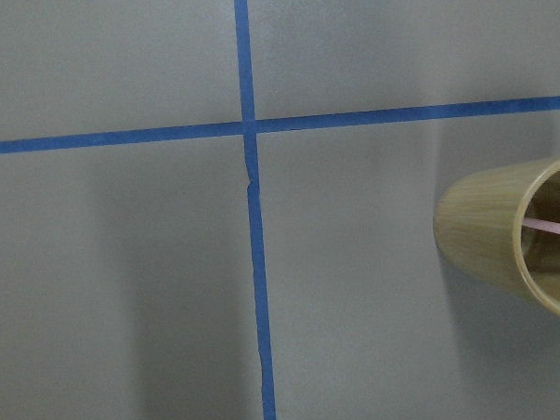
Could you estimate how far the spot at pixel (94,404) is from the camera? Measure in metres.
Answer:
0.348 m
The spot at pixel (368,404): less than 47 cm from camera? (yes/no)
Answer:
Yes
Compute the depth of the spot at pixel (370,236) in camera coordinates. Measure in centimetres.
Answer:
33.0 cm
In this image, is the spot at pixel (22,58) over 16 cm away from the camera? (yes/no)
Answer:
Yes
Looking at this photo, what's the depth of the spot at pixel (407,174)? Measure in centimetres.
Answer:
32.6 cm
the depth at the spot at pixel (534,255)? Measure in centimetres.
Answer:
30.4 cm
